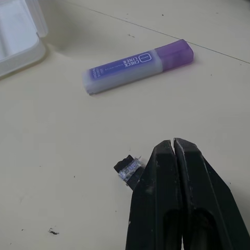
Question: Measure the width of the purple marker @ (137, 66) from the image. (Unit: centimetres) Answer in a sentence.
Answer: Measured across, the purple marker @ (137, 66) comes to 2.5 cm.

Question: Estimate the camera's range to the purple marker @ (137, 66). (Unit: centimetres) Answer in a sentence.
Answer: The purple marker @ (137, 66) appears at a camera distance of 20.5 cm.

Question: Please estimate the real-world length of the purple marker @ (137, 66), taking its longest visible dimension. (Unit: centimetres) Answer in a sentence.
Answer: The physical length of the purple marker @ (137, 66) comes to roughly 11.5 cm.

